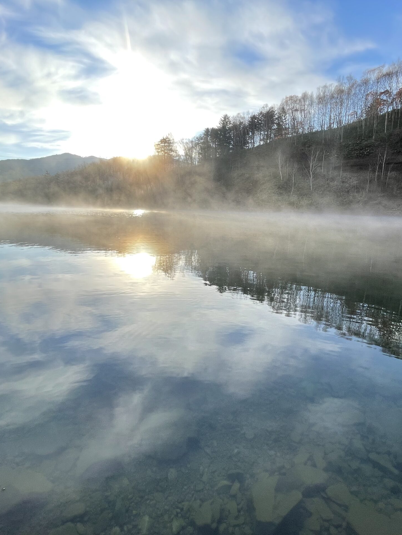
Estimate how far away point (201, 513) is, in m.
3.613
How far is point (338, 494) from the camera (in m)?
3.934
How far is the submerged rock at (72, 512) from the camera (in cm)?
358.2
